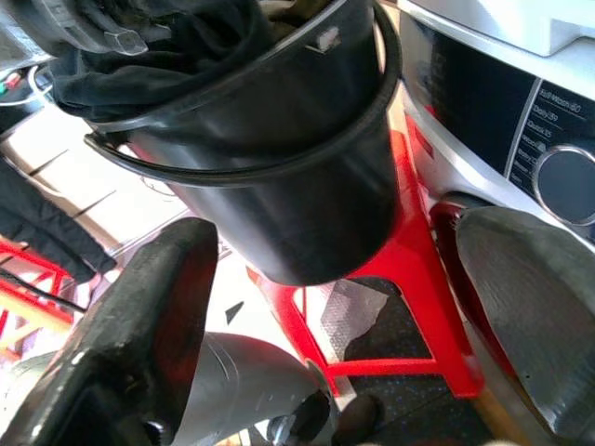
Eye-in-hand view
**Question:** What is the range offset of the red stool at column 409, row 279 behind the spot at column 323, row 26, in metres?
**Answer:** around 0.256m

**Question:** Would you say the spot at column 509, row 237 is behind the spot at column 303, row 267, depth-wise, from the camera's view?
**Answer:** nope

**Question:** Need depth of the spot at column 433, row 33 from the camera. Report lengths in metres.
**Answer:** around 0.338m

